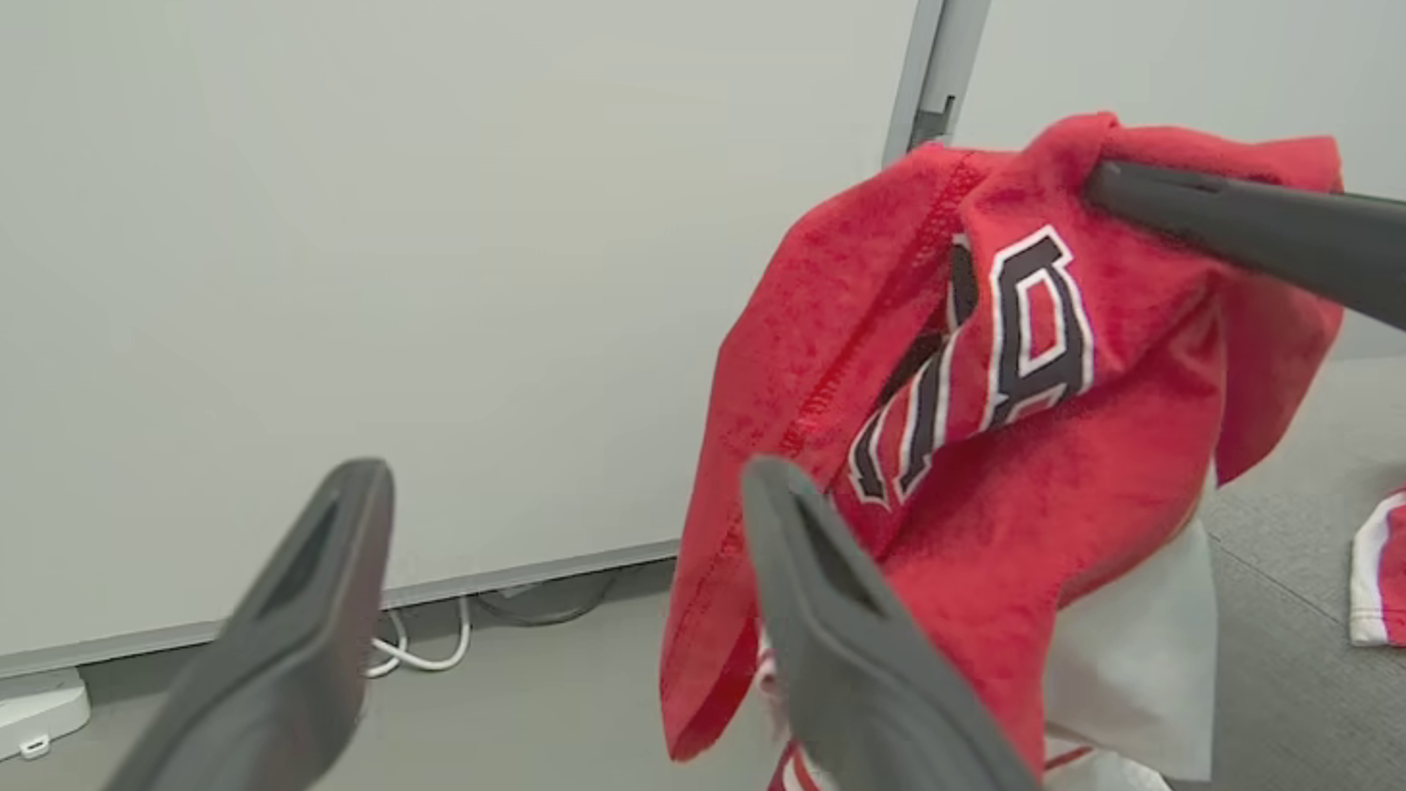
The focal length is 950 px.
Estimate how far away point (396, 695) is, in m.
0.810
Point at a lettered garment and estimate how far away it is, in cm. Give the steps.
Pixel: (1009, 450)
Edge pixels: (713, 371), (1198, 502)
Apparent size = √((1198 − 713)² + (502 − 371)²) = 502 px
Actual size ≈ 11.8 cm
Depth = focal length × actual size / apparent size = 950 × 11.8 / 502 = 22.3 cm
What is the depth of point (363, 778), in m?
0.726
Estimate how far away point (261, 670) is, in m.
0.076
